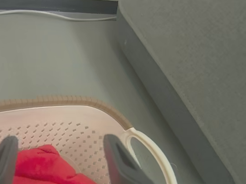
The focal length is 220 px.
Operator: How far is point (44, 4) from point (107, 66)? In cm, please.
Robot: About 24.1 centimetres.
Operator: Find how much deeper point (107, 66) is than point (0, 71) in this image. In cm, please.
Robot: About 18.3 centimetres.
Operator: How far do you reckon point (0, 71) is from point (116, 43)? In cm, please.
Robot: About 36.1 centimetres.
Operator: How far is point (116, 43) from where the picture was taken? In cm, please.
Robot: About 67.5 centimetres.
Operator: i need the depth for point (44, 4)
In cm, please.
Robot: About 58.4 centimetres.
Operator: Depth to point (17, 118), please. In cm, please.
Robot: About 23.8 centimetres.
